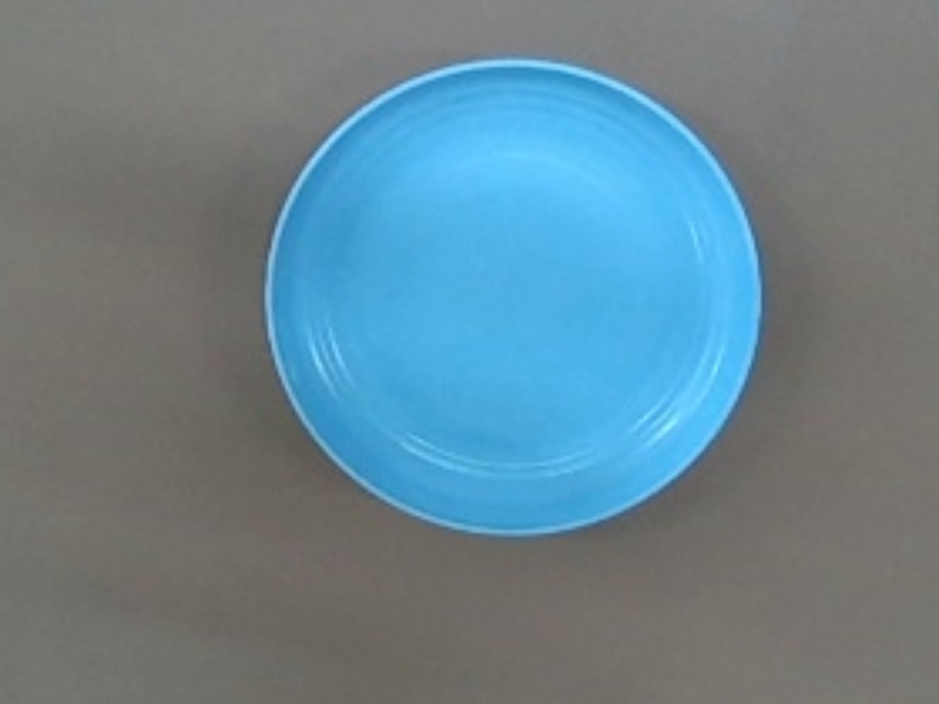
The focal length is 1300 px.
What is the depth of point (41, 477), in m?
0.575
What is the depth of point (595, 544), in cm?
57.6
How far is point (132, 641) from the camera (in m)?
0.598
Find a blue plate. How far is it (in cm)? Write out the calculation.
Position in the image: (511, 259)
Endpoints: (269, 298), (759, 298)
Apparent size = 759 − 269 = 490 px
True size ≈ 19.5 cm
Depth = focal length × true size / apparent size = 1300 × 19.5 / 490 = 51.7 cm
